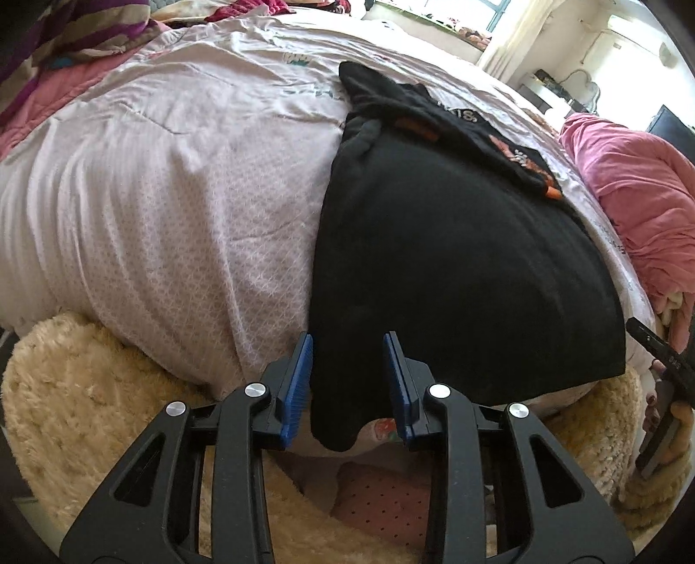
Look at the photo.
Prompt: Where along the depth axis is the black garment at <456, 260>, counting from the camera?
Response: 6.3 in

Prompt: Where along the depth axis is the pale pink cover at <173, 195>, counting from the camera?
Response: 4.9 in

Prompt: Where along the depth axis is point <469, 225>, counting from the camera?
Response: 7.1 in

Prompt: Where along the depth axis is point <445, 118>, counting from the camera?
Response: 9.7 in

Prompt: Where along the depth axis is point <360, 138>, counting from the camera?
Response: 7.2 in

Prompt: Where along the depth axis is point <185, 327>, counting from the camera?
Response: 4.4 in

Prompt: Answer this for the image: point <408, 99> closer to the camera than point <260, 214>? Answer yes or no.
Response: no

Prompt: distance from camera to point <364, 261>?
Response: 5.6 in

